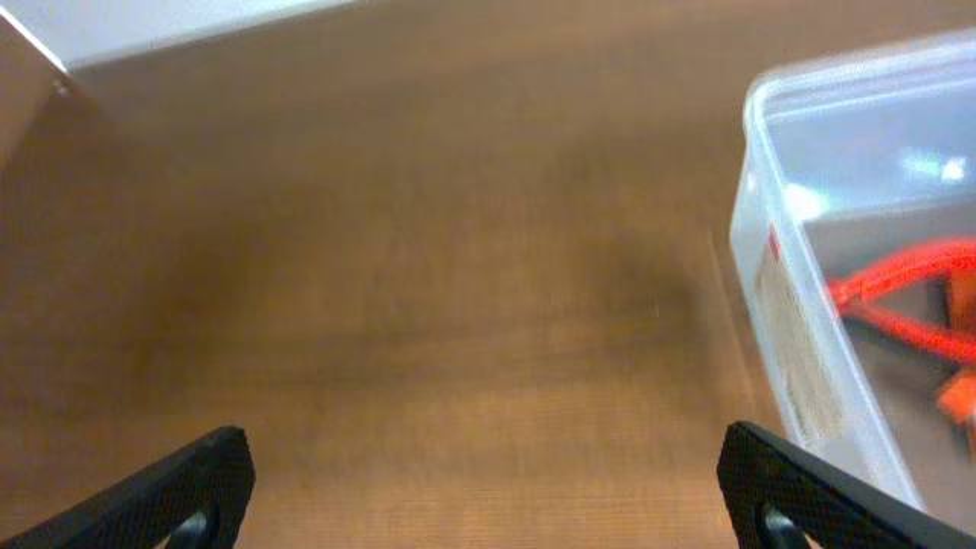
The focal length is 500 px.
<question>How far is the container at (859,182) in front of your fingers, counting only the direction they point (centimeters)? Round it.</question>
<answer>18</answer>
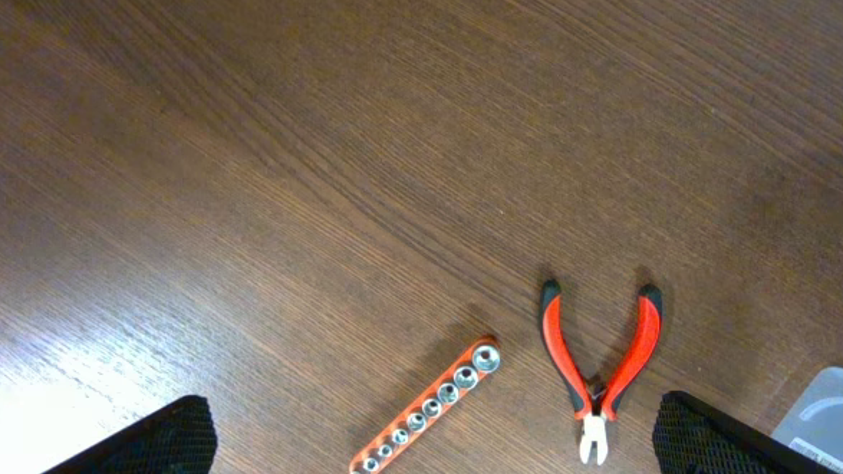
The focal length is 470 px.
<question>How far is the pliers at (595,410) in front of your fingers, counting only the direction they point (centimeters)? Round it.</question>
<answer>14</answer>
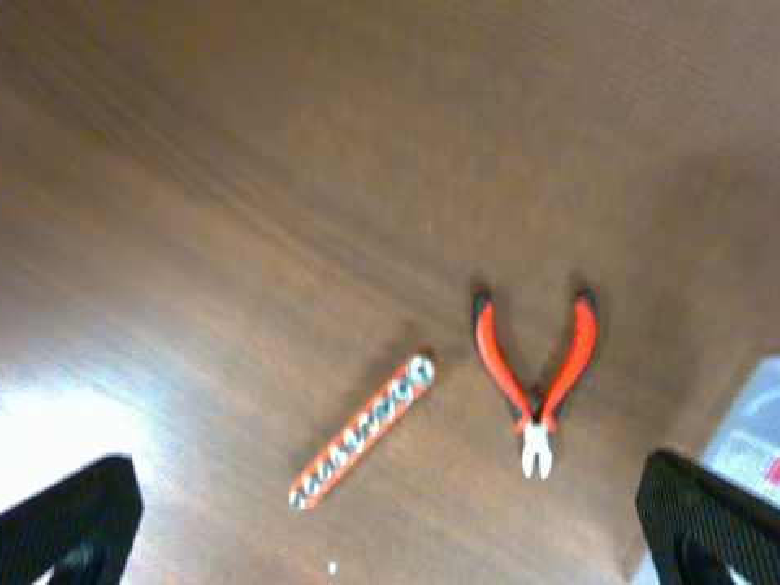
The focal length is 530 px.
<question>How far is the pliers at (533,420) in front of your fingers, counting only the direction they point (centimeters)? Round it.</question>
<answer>17</answer>
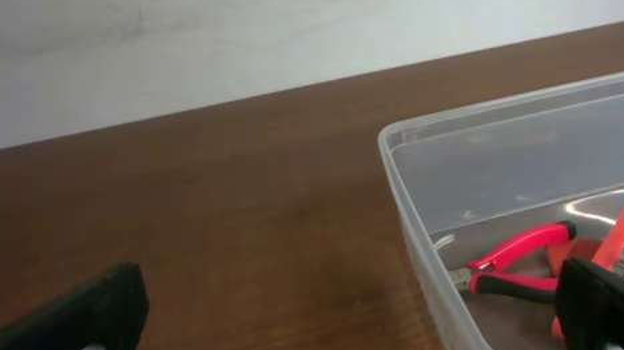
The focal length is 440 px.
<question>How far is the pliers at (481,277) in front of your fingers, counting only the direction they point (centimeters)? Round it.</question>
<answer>13</answer>
